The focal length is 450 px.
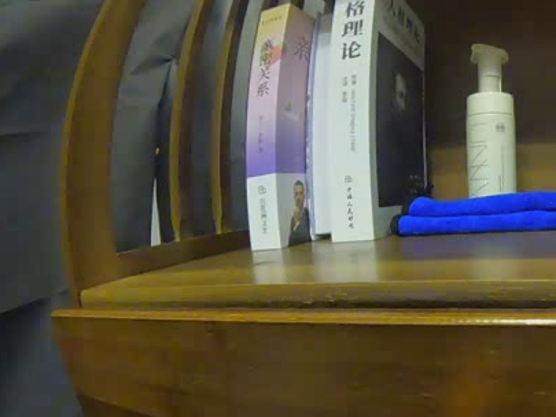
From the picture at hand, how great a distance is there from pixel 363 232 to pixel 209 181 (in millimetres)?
156

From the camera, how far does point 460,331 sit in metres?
0.12

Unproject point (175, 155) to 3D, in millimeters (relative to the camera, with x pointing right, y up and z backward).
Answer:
(-90, 52, -365)

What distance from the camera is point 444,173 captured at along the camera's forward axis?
18.45 inches

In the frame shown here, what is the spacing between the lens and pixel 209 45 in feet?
1.29

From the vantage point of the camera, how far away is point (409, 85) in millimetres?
420

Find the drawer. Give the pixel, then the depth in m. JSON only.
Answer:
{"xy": [552, 402], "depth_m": 0.104}

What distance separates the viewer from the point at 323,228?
37.1cm

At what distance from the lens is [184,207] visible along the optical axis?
0.37 meters

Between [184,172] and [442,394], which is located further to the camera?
[184,172]

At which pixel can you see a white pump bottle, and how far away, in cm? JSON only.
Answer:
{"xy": [490, 128], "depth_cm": 35.4}

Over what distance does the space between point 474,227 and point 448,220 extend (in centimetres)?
2.0

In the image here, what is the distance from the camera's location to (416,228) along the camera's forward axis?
317 mm

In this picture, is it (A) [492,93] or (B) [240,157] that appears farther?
(B) [240,157]

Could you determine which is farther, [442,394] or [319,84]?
[319,84]

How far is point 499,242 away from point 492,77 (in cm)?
22.0

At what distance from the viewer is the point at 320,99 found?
374 mm

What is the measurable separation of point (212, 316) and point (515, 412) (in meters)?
0.13

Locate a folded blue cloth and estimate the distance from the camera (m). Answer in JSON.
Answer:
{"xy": [486, 207], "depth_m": 0.306}

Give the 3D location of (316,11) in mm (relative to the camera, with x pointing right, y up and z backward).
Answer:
(6, 212, -393)
